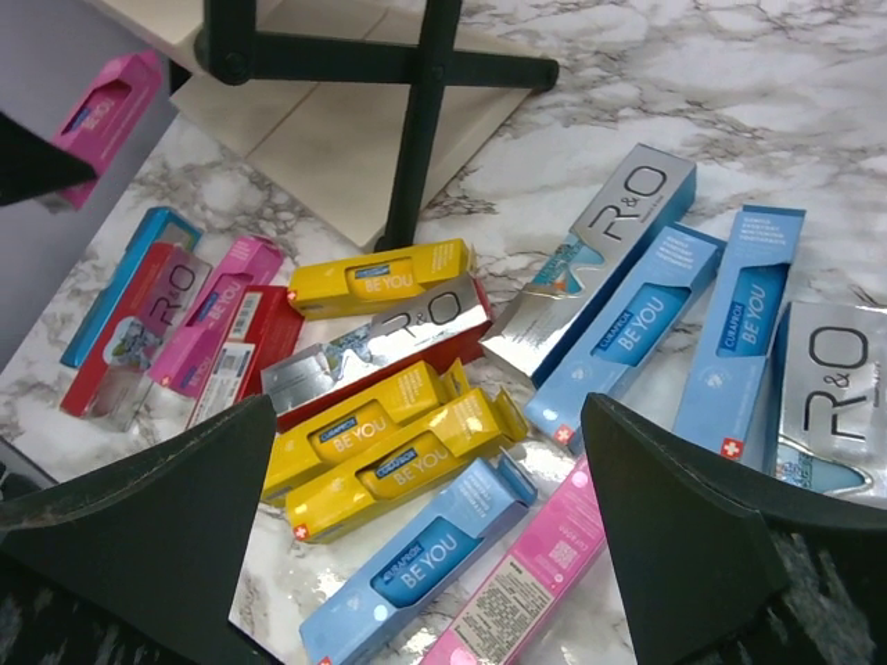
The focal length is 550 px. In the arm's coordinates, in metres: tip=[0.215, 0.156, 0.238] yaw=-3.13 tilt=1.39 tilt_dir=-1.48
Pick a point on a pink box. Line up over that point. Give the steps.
Pink box: pixel (549, 557)
Where the gripper would land: (567, 522)
Offset right in the image ≈ -0.012 m
Offset up in the image ≈ -0.018 m
Image right, in the arm's axes = (cos(yaw), sin(yaw)) = (cos(-3.13), sin(-3.13)) = (-1.000, -0.012)
Image up, in the arm's axes = (-sin(yaw), cos(yaw)) = (0.012, -1.000)
Move = offset right * image right + offset up * image up = -0.012 * (-1.000, -0.012) + (-0.018) * (0.012, -1.000) = (0.012, 0.018) m
Goal = tip + move = (0.215, 0.156) + (0.012, 0.018) = (0.227, 0.174) m
Distance to move = sqrt(0.012^2 + 0.018^2) = 0.022 m
Lined up before the move (within 0.02 m)? 0.022 >= 0.02, so no
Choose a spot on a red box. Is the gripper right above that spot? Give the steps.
Red box: pixel (264, 333)
Where the gripper would land: (567, 522)
Offset right in the image ≈ -0.231 m
Offset up in the image ≈ 0.166 m
Image right, in the arm's axes = (cos(yaw), sin(yaw)) = (cos(-3.13), sin(-3.13)) = (-1.000, -0.012)
Image up, in the arm's axes = (-sin(yaw), cos(yaw)) = (0.012, -1.000)
Move = offset right * image right + offset up * image up = -0.231 * (-1.000, -0.012) + 0.166 * (0.012, -1.000) = (0.233, -0.163) m
Goal = tip + move = (0.215, 0.156) + (0.233, -0.163) = (0.448, -0.007) m
Distance to move = sqrt(0.233^2 + (-0.163)^2) = 0.284 m
Lined up (within 0.02 m)? 0.284 >= 0.02, so no
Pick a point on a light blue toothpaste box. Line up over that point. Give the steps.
Light blue toothpaste box: pixel (679, 266)
Where the gripper would land: (567, 522)
Offset right in the image ≈ 0.091 m
Offset up in the image ≈ 0.150 m
Image right, in the arm's axes = (cos(yaw), sin(yaw)) = (cos(-3.13), sin(-3.13)) = (-1.000, -0.012)
Image up, in the arm's axes = (-sin(yaw), cos(yaw)) = (0.012, -1.000)
Move = offset right * image right + offset up * image up = 0.091 * (-1.000, -0.012) + 0.150 * (0.012, -1.000) = (-0.089, -0.151) m
Goal = tip + move = (0.215, 0.156) + (-0.089, -0.151) = (0.126, 0.005) m
Distance to move = sqrt((-0.089)^2 + (-0.151)^2) = 0.175 m
Lined up before the move (within 0.02 m)? 0.175 >= 0.02, so no
